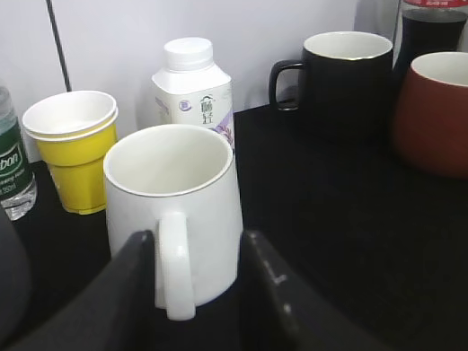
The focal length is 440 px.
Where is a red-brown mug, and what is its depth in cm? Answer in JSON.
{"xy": [432, 121], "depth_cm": 35.7}
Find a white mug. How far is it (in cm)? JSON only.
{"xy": [171, 173], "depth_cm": 30.9}
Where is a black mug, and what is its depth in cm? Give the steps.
Pixel: (347, 92)
Edges: (269, 86), (392, 86)
Apparent span = 392 - 269 = 123 px
Physical span ≈ 11.4 cm
Distance = focal length * physical span / apparent span = 440 * 11.4 / 123 = 40.8 cm
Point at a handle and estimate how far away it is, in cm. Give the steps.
Pixel: (172, 233)
Edges: (170, 213), (181, 319)
Apparent span = sqrt((181 - 170)^2 + (319 - 213)^2) = 107 px
Physical span ≈ 5.4 cm
Distance = focal length * physical span / apparent span = 440 * 5.4 / 107 = 22.2 cm
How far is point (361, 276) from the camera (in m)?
0.28
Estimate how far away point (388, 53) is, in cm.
40.2
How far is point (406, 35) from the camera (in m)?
0.46
